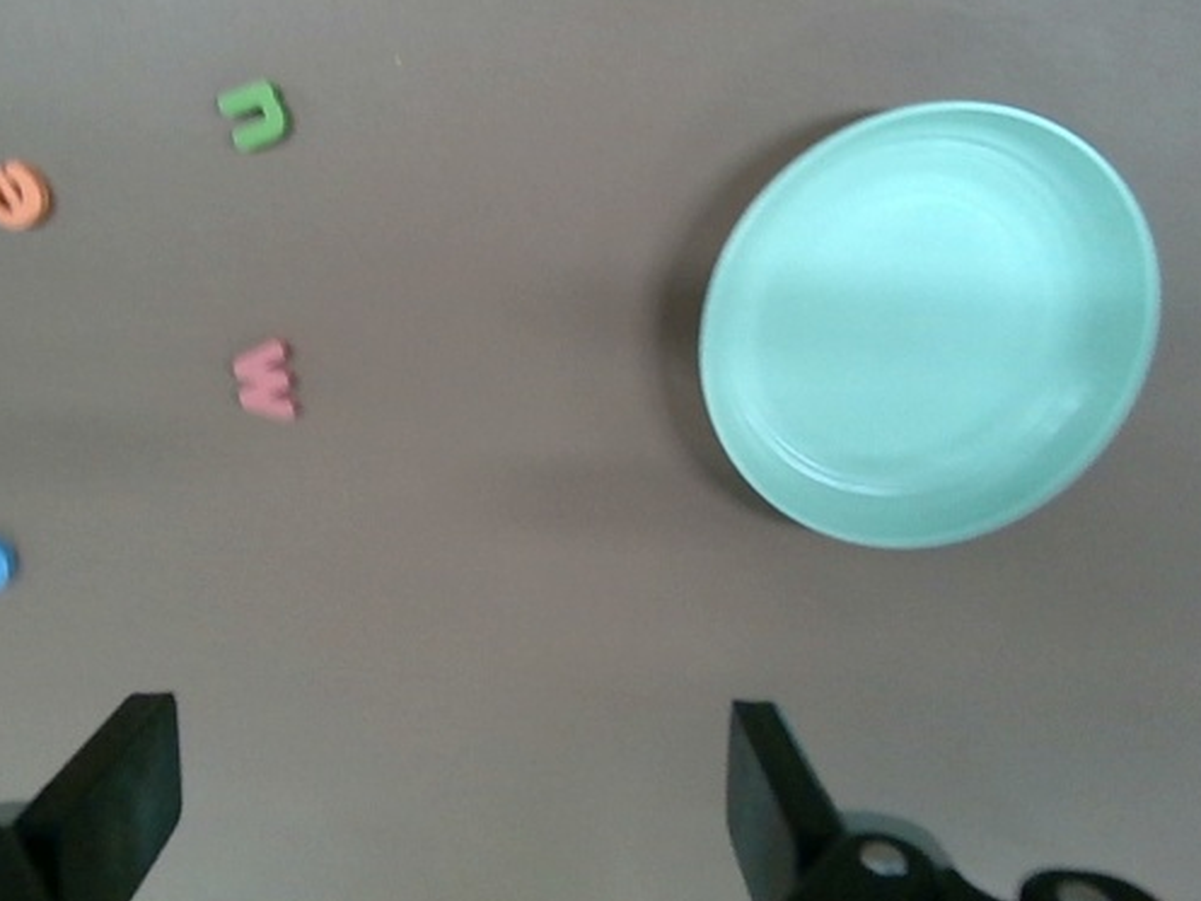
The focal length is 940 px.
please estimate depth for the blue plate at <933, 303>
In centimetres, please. 42.0 cm
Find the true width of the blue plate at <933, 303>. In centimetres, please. 19.8 cm
